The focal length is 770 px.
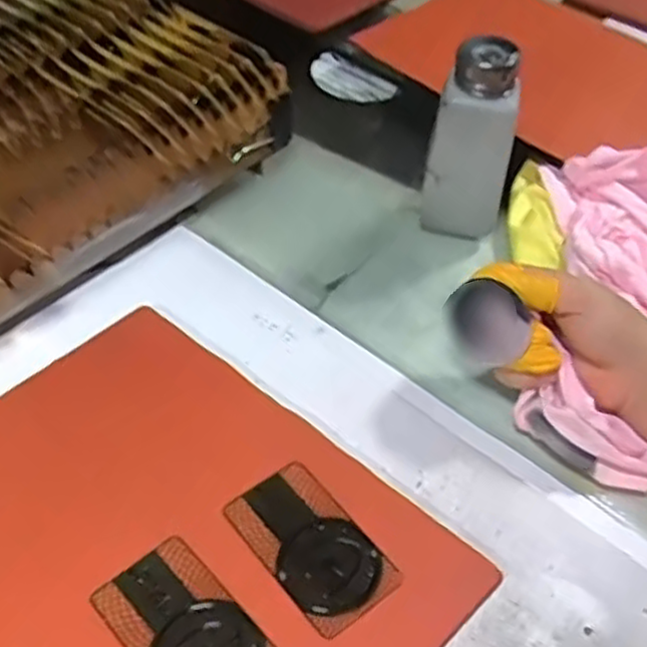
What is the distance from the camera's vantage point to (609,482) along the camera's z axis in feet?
1.355

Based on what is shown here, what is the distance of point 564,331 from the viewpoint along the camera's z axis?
414mm

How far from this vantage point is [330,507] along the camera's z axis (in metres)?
0.385

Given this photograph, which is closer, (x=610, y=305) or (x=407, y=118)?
(x=610, y=305)

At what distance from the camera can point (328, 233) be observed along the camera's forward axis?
0.566m

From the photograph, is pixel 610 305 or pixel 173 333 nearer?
pixel 610 305

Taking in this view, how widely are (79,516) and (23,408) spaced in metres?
0.080

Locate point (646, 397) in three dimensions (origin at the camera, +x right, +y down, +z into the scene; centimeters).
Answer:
(17.5, 4.0, 40.5)

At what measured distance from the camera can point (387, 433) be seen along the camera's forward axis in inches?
16.86

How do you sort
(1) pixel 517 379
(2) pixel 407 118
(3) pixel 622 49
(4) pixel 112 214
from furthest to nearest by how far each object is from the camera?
1. (3) pixel 622 49
2. (2) pixel 407 118
3. (4) pixel 112 214
4. (1) pixel 517 379

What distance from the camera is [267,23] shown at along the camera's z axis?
0.721 m

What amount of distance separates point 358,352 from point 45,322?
0.629 ft

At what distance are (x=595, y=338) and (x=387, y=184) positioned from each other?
0.830ft

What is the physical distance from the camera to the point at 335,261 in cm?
54.1

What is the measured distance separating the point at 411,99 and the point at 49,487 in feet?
1.443

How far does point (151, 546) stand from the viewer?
368 millimetres

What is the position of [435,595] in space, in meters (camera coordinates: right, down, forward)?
(0.053, 0.130, 0.358)

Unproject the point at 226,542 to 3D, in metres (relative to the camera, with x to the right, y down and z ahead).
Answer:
(-0.047, 0.106, 0.371)

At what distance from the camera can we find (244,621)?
13.63 inches

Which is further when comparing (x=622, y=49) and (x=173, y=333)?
(x=622, y=49)

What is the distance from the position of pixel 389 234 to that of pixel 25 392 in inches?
10.35

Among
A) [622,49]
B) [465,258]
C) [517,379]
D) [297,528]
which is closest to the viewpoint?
[297,528]

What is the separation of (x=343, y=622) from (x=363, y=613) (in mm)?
10
